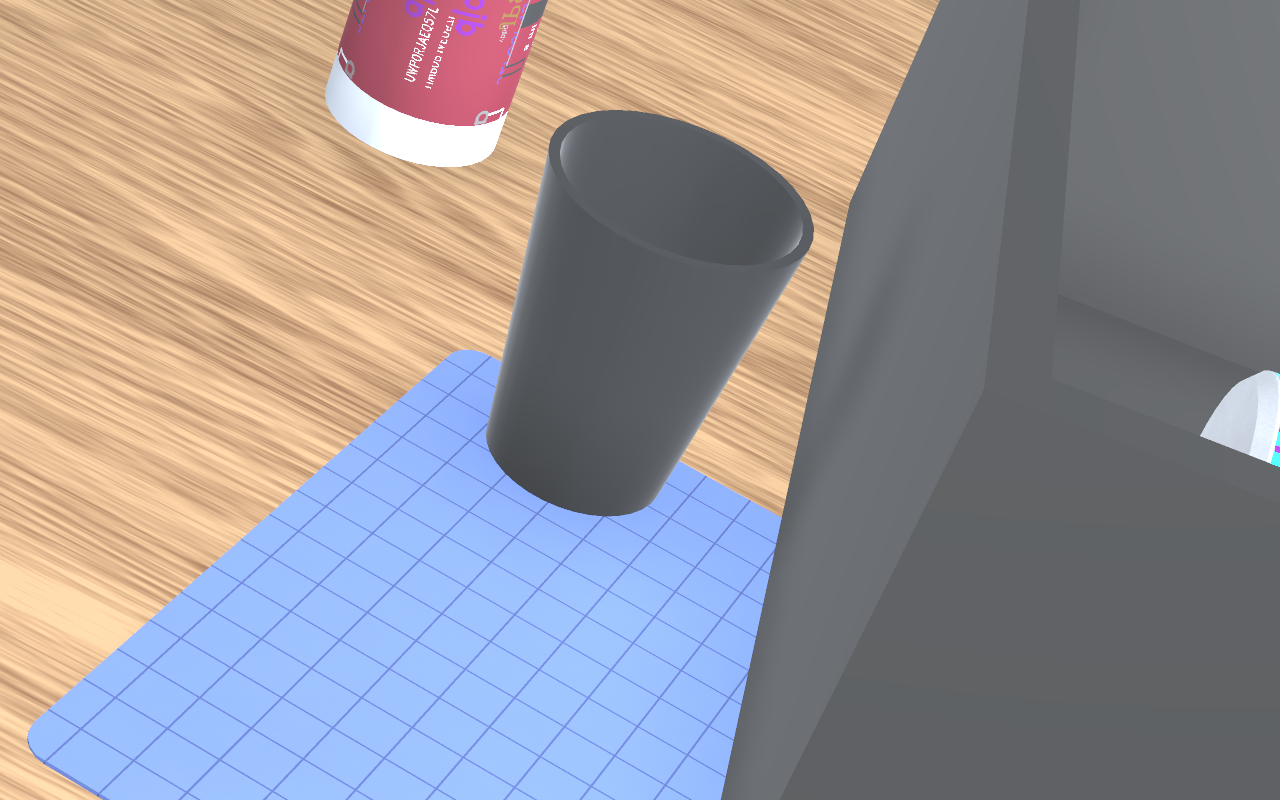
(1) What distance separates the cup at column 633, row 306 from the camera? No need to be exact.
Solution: ~69 cm.
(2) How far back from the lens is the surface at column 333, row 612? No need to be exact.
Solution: ~67 cm.
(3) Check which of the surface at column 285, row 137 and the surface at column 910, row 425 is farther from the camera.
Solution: The surface at column 285, row 137.
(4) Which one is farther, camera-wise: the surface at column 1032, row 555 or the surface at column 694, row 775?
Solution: The surface at column 694, row 775.
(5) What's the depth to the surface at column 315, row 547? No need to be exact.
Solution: ~69 cm.
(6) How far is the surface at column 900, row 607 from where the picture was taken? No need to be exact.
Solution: ~54 cm.
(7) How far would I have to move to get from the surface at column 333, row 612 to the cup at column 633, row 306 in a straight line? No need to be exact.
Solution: ~10 cm.
